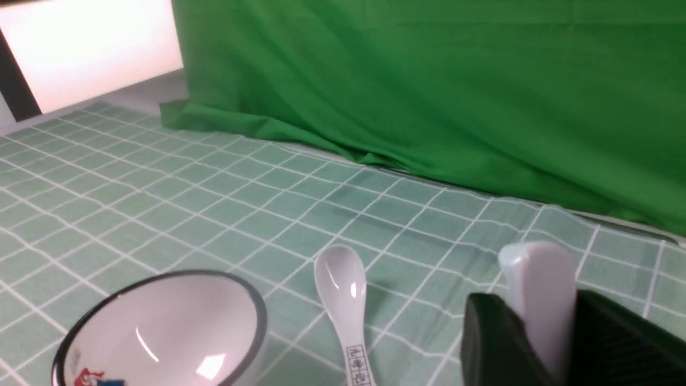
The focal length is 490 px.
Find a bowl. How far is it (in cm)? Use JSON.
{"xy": [174, 333], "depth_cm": 30.4}
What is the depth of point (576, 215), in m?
0.423
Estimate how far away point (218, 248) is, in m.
0.429
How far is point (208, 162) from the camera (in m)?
0.577
